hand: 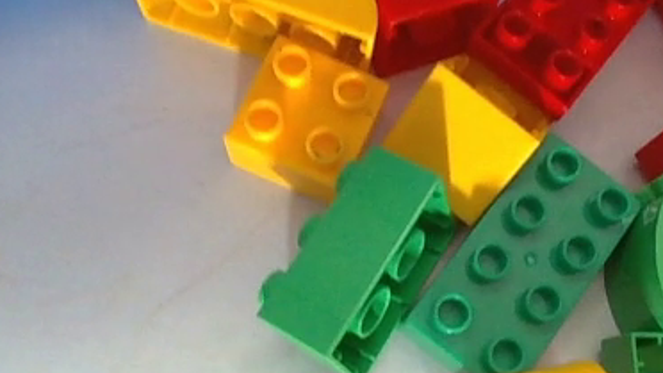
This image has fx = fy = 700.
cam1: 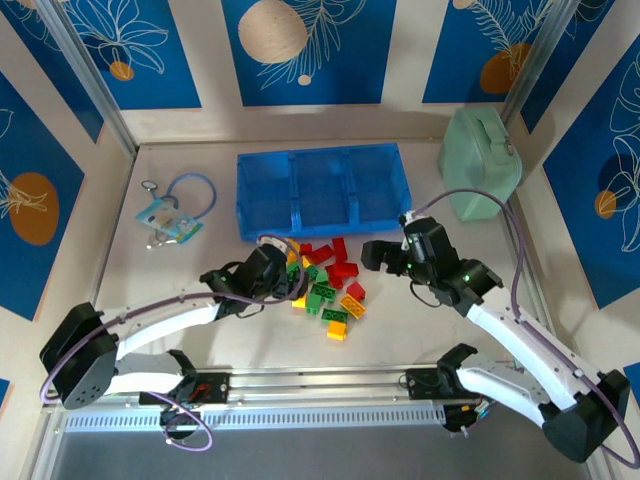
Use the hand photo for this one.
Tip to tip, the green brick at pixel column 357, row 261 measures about 4.7cm.
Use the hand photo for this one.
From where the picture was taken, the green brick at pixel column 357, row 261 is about 15.2cm away.
